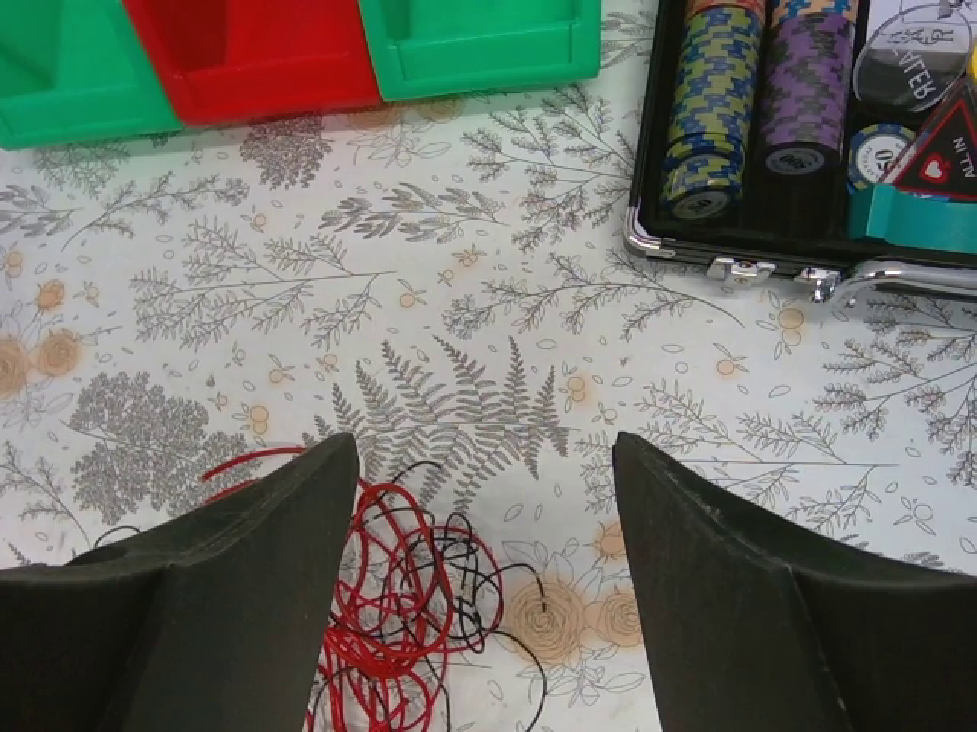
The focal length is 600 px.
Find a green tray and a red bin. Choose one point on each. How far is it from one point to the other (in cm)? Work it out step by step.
Green tray: pixel (432, 46), depth ≈ 31.0 cm
Red bin: pixel (225, 49), depth ≈ 37.6 cm
Offset across the image ≈ 14.3 cm
Depth offset = 37.6 - 31.0 = 6.6 cm
Total distance = sqrt(offset across the image^2 + depth offset^2) = sqrt(14.3^2 + 6.6^2) = 15.7 cm
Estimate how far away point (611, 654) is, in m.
0.30
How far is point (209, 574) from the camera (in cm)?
7.3
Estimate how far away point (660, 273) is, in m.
0.32
